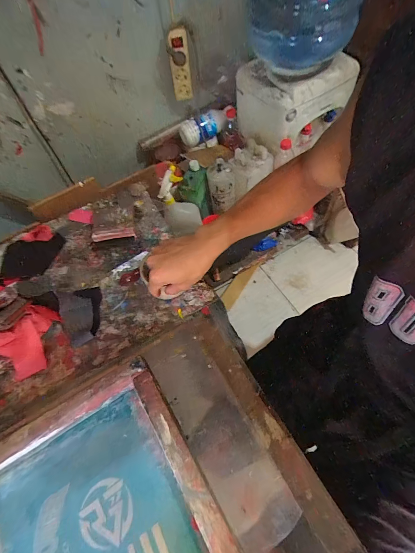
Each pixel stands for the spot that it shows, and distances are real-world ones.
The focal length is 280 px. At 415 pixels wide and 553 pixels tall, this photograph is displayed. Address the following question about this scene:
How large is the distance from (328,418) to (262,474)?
134mm

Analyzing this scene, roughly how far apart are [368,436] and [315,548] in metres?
0.162

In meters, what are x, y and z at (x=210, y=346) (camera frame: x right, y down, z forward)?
(0.004, 0.122, 0.475)

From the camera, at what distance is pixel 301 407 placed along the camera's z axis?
449mm

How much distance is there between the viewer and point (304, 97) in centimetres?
70.5

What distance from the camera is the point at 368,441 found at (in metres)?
0.404

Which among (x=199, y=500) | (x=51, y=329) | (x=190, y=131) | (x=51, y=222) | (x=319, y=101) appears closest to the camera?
(x=199, y=500)

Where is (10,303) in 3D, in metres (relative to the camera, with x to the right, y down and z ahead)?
(-0.349, 0.047, 0.489)

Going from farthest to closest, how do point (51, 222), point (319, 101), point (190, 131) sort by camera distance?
point (190, 131)
point (319, 101)
point (51, 222)

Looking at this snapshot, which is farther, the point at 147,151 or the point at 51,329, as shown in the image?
the point at 147,151

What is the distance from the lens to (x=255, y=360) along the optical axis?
0.522m

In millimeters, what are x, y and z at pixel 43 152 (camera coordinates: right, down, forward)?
(-458, -347, 771)

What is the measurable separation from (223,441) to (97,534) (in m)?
0.200

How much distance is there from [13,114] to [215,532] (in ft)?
3.066

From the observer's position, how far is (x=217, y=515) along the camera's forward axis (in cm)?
32.8

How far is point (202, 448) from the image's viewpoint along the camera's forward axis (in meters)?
0.400

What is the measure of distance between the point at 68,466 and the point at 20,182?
2.686 ft

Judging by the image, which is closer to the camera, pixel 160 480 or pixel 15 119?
pixel 160 480

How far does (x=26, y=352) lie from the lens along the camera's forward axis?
1.608 feet

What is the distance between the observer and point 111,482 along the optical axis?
0.391 m

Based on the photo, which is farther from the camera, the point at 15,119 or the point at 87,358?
the point at 15,119

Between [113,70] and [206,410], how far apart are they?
834 mm

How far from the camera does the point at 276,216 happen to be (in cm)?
45.0
